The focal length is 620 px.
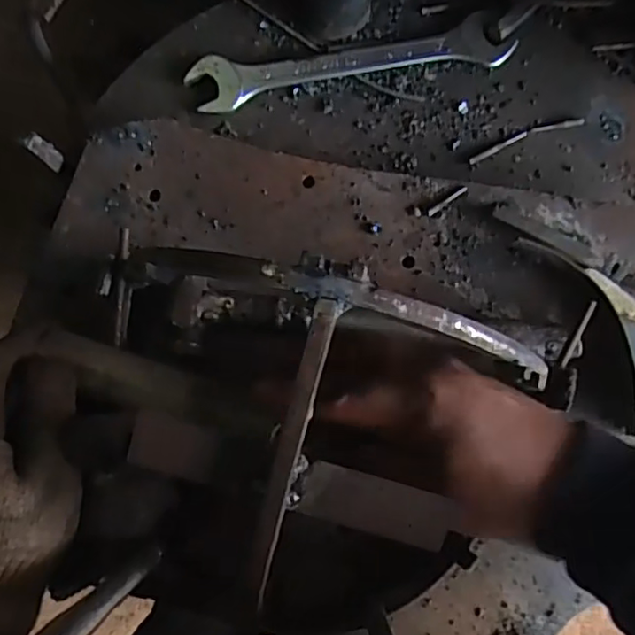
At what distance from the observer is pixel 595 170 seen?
0.41m

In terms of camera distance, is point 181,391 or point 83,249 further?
point 83,249

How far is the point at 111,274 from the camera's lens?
1.147ft

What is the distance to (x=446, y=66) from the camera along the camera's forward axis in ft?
1.37

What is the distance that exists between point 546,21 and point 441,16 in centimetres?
7.4

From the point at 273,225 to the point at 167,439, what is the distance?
0.16 meters

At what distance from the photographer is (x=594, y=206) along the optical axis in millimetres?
384

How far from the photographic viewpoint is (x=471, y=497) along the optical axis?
26.5 centimetres

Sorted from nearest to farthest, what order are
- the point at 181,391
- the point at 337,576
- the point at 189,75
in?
1. the point at 181,391
2. the point at 337,576
3. the point at 189,75

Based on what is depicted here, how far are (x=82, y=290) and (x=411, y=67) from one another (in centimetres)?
25.6

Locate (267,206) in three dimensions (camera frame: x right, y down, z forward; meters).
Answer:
(-0.031, -0.068, 0.385)

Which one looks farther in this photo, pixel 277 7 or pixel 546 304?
pixel 277 7

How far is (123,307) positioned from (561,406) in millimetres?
247

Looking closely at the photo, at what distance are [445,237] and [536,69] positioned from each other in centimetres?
13.9

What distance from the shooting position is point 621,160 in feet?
1.34

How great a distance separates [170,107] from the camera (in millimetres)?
409

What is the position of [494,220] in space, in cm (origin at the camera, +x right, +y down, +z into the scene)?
(10.8, -5.9, 38.1)

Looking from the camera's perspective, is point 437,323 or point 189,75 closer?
point 437,323

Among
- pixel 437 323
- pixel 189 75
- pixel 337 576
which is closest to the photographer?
pixel 437 323

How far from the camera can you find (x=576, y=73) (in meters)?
0.42

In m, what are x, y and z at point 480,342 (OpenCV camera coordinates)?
(0.071, 0.011, 0.271)

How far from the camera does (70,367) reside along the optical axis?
1.038ft

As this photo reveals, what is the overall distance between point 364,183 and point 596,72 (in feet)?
0.59
